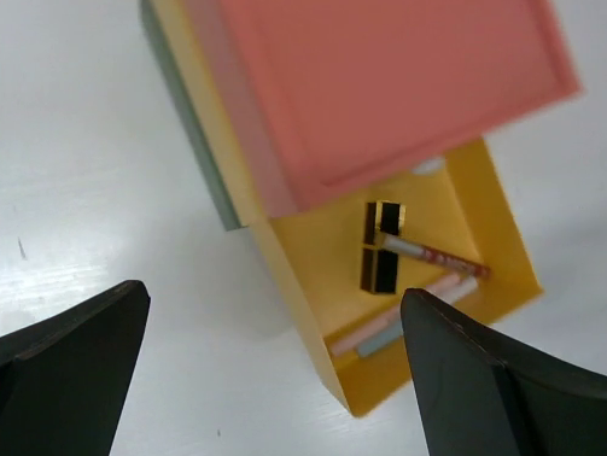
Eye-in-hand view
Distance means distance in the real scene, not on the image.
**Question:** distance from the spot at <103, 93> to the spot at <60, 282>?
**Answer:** 16.3 centimeters or so.

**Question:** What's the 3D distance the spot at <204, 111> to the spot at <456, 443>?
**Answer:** They're about 28.5 centimeters apart.

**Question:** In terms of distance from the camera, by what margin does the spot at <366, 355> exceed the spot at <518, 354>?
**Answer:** 29.2 centimeters behind.

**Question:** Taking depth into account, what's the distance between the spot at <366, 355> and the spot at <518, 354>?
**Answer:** Somewhere around 30.2 centimeters.

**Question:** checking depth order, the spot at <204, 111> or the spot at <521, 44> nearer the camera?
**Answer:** The spot at <521, 44>.

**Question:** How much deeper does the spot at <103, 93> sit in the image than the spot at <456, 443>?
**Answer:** I'd say 30.0 centimeters.

